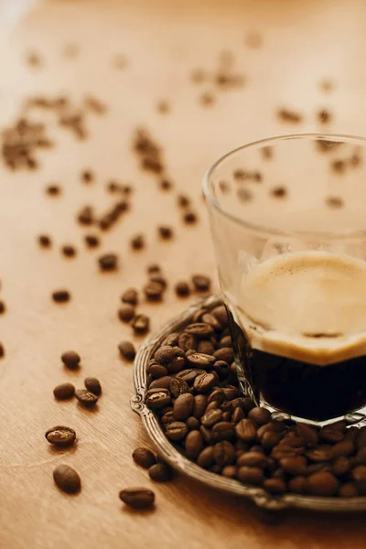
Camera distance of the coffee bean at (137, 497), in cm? 36.3 centimetres
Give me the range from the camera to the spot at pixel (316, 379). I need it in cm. 36.9 centimetres
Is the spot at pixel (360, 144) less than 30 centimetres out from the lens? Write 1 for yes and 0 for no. 0
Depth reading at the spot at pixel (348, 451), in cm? 36.2 centimetres
